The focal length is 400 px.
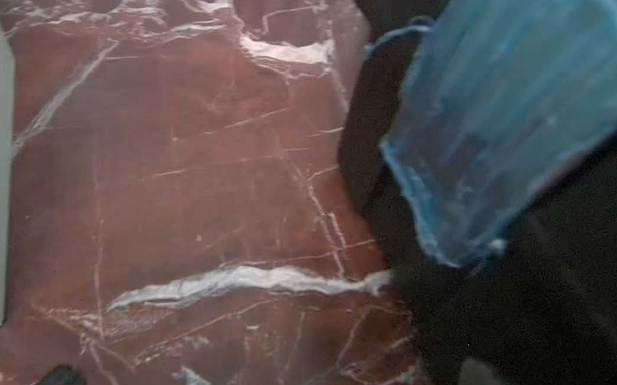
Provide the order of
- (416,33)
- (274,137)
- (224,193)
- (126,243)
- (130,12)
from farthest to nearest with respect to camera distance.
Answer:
(130,12)
(274,137)
(224,193)
(126,243)
(416,33)

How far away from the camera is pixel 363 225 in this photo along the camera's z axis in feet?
0.669

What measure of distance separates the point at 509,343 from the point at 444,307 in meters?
0.027

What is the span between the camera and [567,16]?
0.073 m

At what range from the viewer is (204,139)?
0.695 feet

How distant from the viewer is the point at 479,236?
0.099 metres

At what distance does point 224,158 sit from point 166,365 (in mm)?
97

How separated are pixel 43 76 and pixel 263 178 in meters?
0.143

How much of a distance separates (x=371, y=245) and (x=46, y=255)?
5.81 inches

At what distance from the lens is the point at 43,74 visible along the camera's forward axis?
213 mm

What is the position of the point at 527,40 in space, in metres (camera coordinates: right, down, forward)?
(0.042, -0.028, 0.079)

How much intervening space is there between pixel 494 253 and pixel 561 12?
0.051m

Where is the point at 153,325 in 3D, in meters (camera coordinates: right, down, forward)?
(-0.063, 0.050, 0.159)

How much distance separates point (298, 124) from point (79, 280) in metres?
0.135

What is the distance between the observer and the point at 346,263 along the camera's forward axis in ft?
0.627

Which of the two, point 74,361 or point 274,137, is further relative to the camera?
point 274,137

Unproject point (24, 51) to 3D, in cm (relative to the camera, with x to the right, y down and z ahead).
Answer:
(-17.4, -8.0, 21.9)

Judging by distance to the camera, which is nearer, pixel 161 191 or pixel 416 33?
pixel 416 33

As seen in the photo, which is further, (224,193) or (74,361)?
(224,193)

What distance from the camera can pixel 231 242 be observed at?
0.185 metres

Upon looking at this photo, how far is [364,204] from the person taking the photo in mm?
189

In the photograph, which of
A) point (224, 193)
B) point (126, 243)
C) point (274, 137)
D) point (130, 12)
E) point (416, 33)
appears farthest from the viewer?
point (130, 12)

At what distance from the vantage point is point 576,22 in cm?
7.2
